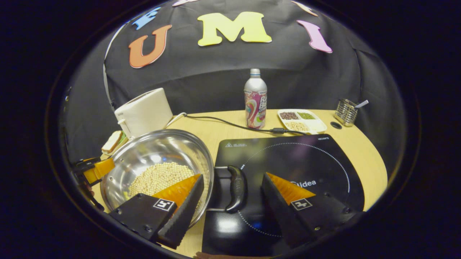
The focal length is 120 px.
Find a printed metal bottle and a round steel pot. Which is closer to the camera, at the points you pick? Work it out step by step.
Printed metal bottle: at (255, 98), depth ≈ 29.2 cm
Round steel pot: at (158, 158), depth ≈ 23.2 cm
Compare the depths: 23.2 < 29.2
Closer: round steel pot
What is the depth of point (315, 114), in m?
0.393
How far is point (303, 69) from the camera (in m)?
0.424
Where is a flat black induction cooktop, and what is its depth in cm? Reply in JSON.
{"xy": [288, 158], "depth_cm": 18.1}
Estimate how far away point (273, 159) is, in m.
0.184
